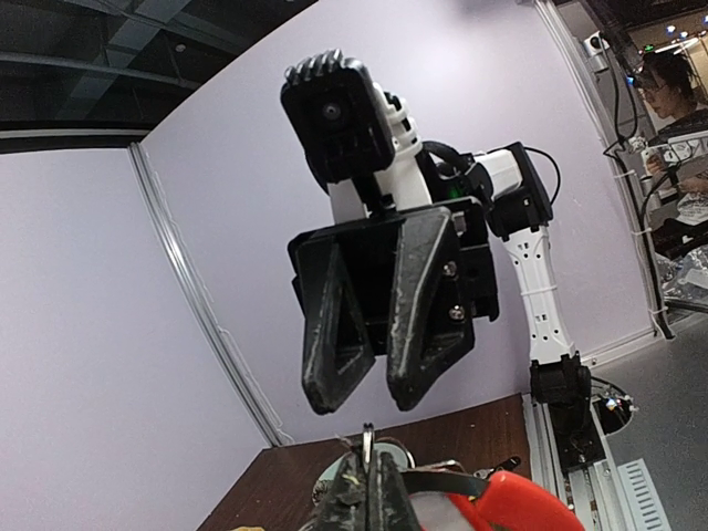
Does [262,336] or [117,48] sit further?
[117,48]

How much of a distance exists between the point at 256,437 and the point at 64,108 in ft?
9.338

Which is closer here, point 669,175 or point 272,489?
point 669,175

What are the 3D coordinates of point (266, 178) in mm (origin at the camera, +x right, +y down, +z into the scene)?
(-221, -219, 796)

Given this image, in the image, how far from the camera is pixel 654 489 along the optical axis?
0.316 metres

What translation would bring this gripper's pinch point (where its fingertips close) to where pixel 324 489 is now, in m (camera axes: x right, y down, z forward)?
(-0.079, 0.359, 0.544)

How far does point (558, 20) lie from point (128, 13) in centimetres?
248.6

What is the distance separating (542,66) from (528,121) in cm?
11.4

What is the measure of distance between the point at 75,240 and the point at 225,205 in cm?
37.6

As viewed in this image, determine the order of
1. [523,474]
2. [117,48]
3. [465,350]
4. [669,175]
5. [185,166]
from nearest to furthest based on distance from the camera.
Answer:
[465,350]
[523,474]
[669,175]
[185,166]
[117,48]

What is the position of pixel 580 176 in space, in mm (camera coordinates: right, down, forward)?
(405, -188, 603)

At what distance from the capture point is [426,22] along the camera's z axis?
1.991 feet

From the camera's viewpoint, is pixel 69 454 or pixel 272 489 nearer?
pixel 69 454

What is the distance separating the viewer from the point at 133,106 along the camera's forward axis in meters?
2.564

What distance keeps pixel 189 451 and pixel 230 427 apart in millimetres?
157

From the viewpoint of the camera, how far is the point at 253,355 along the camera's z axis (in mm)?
940

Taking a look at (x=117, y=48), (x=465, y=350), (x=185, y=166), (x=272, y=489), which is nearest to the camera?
(x=465, y=350)

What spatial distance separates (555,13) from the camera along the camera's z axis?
511 millimetres

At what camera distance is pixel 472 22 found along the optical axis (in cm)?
58.2

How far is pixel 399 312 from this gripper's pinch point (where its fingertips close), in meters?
0.050

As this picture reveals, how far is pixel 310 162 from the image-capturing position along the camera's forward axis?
154 millimetres

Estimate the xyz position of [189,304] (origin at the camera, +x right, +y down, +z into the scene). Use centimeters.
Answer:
(-47.4, 7.7, 93.1)

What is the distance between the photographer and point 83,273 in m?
0.665

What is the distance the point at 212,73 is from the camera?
290.1 centimetres

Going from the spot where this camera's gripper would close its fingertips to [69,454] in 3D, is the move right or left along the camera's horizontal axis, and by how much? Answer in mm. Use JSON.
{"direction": "left", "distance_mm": 556}

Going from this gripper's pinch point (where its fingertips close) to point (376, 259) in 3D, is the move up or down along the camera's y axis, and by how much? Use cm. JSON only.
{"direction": "up", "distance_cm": 6.0}

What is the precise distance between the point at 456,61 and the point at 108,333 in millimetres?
912
